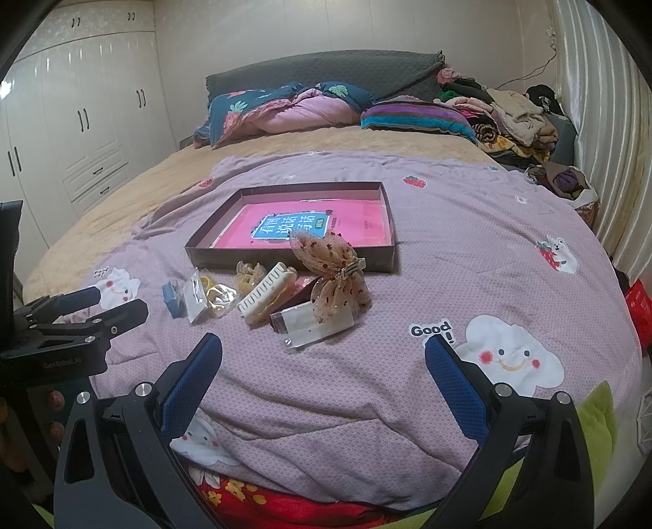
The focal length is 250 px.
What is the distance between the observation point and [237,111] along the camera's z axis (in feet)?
3.831

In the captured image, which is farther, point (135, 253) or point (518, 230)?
point (135, 253)

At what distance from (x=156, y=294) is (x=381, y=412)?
34.3cm

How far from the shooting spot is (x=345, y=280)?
0.244 m

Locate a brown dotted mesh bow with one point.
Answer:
[333,272]

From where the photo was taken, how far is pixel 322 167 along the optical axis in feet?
2.149

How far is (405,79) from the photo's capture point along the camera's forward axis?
5.078ft

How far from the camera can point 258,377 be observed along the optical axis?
0.218 meters

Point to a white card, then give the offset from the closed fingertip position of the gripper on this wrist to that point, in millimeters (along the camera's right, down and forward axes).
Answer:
(313,323), offset (-12, 20, 116)

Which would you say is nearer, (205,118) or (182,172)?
(182,172)

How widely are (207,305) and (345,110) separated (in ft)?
4.457

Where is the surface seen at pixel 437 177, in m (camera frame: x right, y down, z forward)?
(0.280, -0.222, 0.548)

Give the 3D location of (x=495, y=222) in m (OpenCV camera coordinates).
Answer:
(0.319, -0.083, 0.382)

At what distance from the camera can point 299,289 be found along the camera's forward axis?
27.3cm

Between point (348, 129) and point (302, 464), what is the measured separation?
1.371 metres

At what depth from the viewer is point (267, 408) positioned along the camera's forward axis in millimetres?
198

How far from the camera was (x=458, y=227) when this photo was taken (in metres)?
0.380

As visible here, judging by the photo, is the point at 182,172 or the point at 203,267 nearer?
the point at 203,267

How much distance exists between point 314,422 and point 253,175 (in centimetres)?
63.1
